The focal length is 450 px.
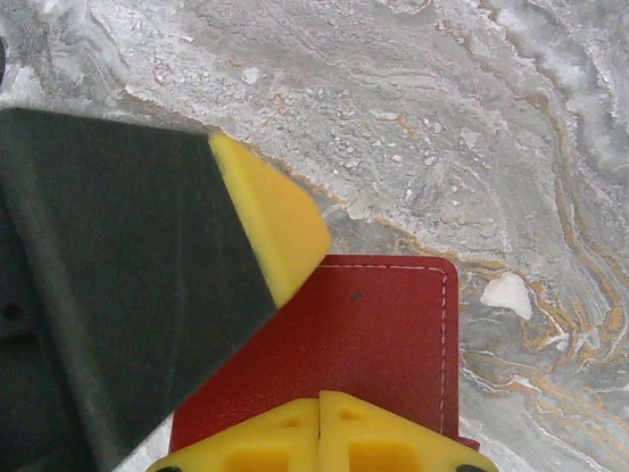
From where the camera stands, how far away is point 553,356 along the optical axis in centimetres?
18.4

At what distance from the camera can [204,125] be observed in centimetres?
25.8

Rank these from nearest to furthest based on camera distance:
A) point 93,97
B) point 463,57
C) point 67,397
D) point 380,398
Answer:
1. point 67,397
2. point 380,398
3. point 463,57
4. point 93,97

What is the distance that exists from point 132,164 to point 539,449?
19.0 centimetres

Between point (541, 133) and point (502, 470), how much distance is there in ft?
0.49

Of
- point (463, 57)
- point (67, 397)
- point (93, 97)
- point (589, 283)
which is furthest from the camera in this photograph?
point (93, 97)

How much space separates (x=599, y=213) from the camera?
190 mm

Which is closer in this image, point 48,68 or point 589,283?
point 589,283

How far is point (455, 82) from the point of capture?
0.22 meters

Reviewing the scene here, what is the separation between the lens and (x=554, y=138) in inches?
7.93

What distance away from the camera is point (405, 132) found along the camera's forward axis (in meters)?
0.22

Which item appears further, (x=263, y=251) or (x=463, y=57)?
(x=463, y=57)

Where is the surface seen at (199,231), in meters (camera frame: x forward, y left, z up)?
(0.078, 0.020, 0.001)

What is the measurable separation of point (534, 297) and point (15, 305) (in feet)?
0.62

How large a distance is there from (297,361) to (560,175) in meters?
0.16

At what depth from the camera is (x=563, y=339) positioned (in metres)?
0.18

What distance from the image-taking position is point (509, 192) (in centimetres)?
20.2

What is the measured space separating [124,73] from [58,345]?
0.26m

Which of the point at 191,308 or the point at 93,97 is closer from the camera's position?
the point at 191,308

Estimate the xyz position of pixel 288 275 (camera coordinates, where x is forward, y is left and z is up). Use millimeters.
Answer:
(83, 5, -8)

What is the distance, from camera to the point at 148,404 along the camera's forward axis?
0.07 m

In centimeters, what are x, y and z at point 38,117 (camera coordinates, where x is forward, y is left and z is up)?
(7.2, 4.5, 1.9)

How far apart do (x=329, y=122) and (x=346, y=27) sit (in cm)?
5.5
